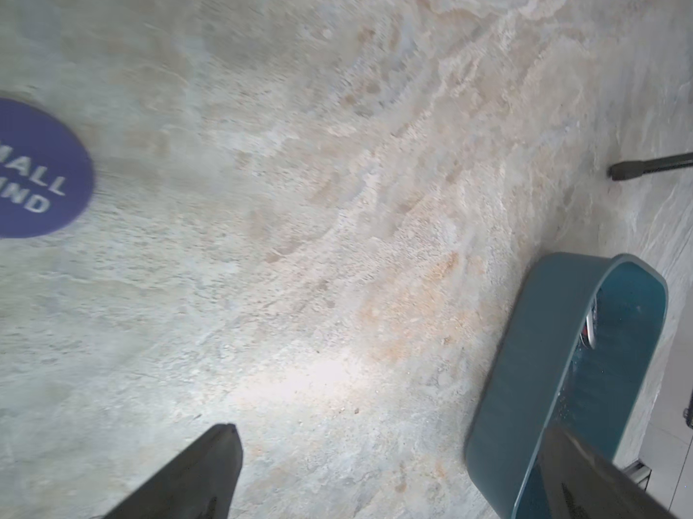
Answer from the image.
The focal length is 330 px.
The vertical component of the purple disc at (x=15, y=174)'s offset from the gripper axis, in the wrist image, is 6 cm up.
Ignoring sideways offset, the purple disc at (x=15, y=174) is ahead of the fingertips along the gripper's pointing direction by 6 cm.
Relative to the jaws, the side-to-side position of the purple disc at (x=15, y=174) is 14 cm to the left.
